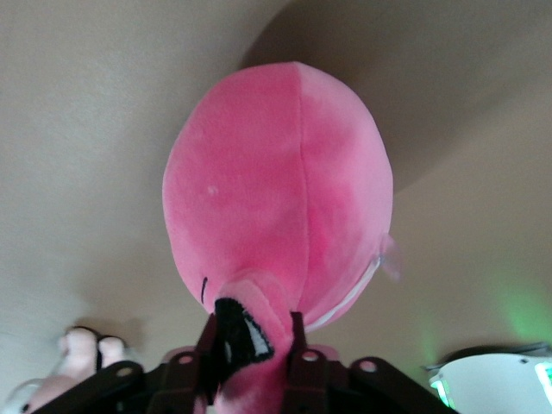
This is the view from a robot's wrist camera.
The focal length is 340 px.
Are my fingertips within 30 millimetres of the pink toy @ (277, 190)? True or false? false
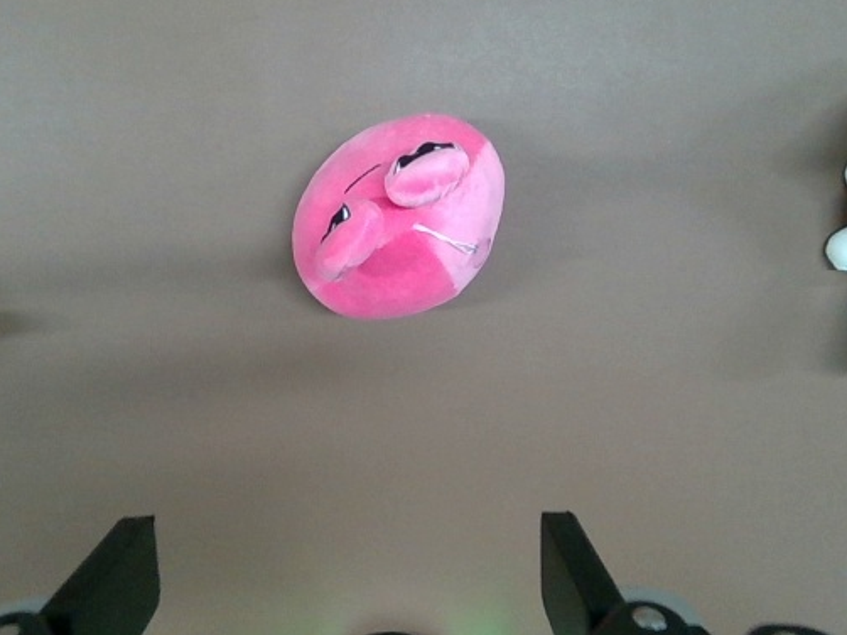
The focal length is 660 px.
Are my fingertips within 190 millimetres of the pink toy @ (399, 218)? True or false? false
